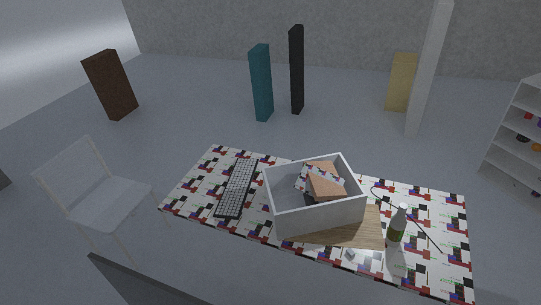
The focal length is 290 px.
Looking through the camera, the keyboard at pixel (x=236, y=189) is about 5.0 ft away.
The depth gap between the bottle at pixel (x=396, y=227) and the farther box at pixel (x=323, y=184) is 0.6 ft.
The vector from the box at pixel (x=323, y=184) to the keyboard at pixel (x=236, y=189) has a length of 1.6 ft.
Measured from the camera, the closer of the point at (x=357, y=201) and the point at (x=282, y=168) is the point at (x=357, y=201).
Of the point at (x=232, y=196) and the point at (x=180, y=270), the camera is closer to the point at (x=232, y=196).
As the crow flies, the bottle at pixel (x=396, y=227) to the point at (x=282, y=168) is 1.8 ft.
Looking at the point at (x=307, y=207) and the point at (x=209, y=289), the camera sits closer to the point at (x=307, y=207).
